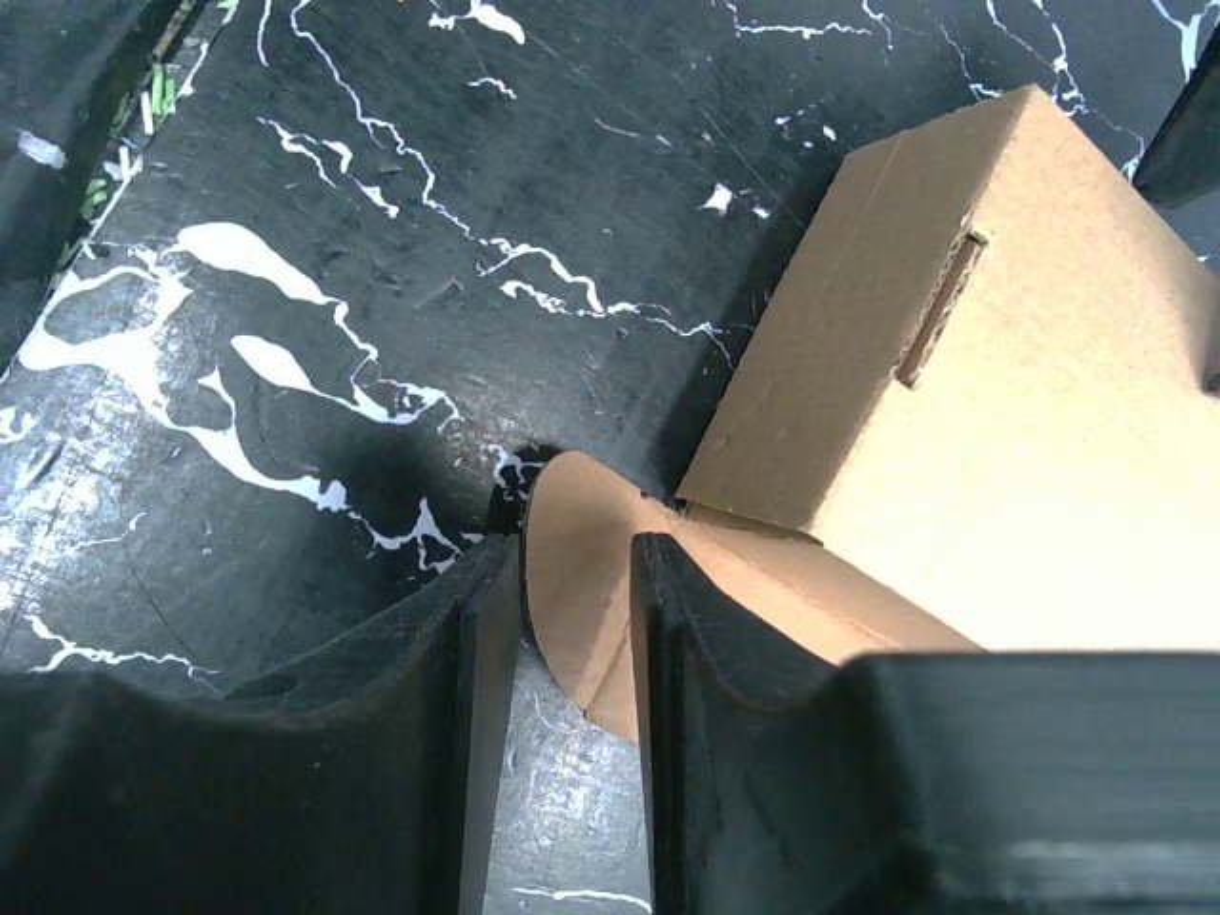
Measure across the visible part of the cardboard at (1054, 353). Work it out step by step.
Actual size ≈ 8.7 cm
Opposite edges: (928, 608), (1134, 193)
Size in pixels = √((1134 − 928)² + (608 − 193)²) = 463 px
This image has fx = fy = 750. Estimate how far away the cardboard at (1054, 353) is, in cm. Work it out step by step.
Distance = focal length × actual size / size in pixels = 750 × 8.7 / 463 = 14.1 cm
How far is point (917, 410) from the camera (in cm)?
12.5
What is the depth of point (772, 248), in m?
0.173
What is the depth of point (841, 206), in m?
0.165
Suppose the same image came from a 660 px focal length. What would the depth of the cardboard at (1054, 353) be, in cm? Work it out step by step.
Distance = focal length × actual size / size in pixels = 660 × 8.7 / 463 = 12.4 cm
